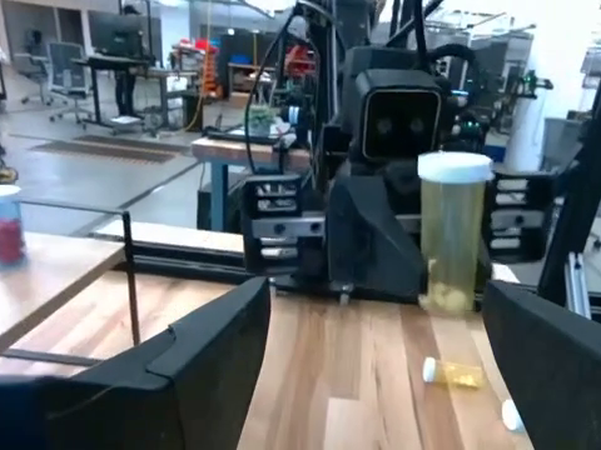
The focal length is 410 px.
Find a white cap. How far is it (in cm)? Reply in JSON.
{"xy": [450, 168], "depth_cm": 14.2}
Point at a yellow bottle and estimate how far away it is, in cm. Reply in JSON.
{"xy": [450, 374], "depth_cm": 46.0}
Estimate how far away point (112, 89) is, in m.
4.861
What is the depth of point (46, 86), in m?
4.665
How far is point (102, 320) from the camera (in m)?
0.492
